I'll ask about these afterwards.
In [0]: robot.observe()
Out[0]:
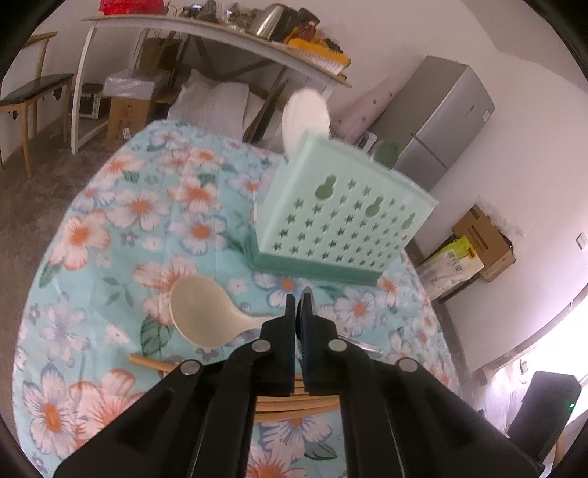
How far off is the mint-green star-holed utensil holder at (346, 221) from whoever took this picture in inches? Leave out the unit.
8.2

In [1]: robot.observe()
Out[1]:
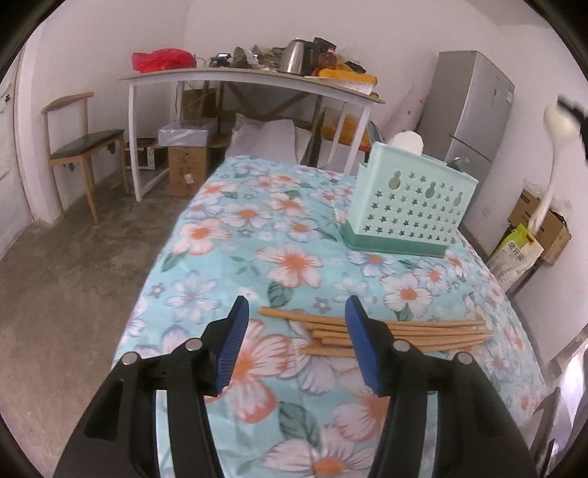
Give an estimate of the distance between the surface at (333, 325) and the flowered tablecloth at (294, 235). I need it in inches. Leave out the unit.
4.9

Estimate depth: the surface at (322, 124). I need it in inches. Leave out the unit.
67.2

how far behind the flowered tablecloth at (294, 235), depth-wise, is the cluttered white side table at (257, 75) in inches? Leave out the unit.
15.7

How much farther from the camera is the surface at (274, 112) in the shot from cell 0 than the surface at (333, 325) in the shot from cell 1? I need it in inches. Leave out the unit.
49.0

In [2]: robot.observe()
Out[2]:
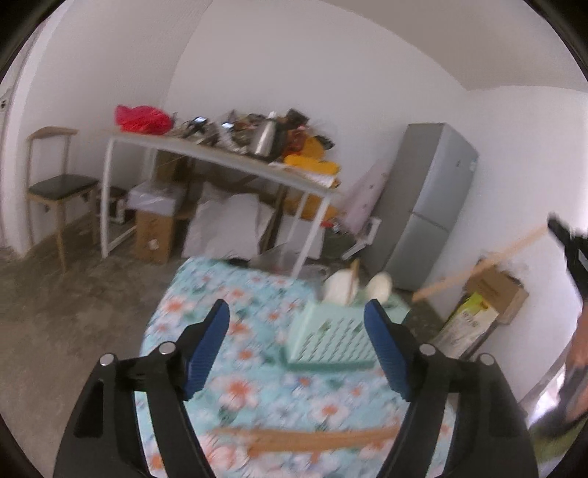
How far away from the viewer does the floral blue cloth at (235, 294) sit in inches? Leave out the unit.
17.9

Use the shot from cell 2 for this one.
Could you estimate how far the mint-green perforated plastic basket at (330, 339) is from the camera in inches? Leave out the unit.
12.7

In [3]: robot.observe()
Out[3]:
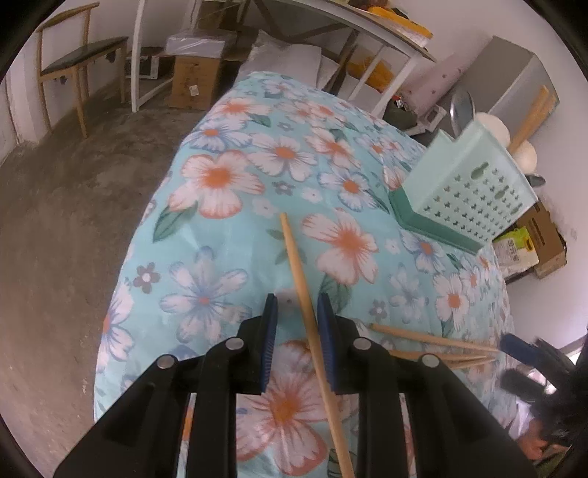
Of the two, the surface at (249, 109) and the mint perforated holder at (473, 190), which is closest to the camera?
mint perforated holder at (473, 190)

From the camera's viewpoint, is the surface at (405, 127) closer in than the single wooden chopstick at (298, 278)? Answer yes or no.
no

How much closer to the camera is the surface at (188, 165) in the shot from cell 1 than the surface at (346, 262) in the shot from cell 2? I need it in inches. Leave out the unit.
45.4

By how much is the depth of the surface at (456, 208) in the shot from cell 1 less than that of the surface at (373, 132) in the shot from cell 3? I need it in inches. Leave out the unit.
2.2

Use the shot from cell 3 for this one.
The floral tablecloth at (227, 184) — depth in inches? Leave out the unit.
5.7

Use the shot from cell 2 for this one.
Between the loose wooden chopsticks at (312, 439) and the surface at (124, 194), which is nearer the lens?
loose wooden chopsticks at (312, 439)

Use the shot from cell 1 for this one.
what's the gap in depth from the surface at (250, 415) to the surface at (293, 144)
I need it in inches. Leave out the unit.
48.6

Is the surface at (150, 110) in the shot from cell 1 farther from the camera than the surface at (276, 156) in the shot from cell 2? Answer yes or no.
yes

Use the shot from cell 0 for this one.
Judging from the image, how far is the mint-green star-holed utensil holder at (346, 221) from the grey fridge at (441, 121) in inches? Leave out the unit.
72.8

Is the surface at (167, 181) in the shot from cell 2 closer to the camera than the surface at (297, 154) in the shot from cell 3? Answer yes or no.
no

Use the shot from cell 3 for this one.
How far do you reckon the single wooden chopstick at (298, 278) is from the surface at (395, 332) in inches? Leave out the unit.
3.3

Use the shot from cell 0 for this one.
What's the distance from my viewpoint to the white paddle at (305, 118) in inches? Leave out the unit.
6.2

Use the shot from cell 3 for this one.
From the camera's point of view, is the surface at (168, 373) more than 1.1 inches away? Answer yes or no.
yes

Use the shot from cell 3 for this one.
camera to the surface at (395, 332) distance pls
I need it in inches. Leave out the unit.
5.6

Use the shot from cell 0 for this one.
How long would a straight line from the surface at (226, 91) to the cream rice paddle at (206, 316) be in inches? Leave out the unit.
51.2

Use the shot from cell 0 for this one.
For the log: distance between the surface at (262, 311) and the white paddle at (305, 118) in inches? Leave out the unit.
6.5

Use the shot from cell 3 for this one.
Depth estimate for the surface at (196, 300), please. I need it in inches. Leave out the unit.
4.3

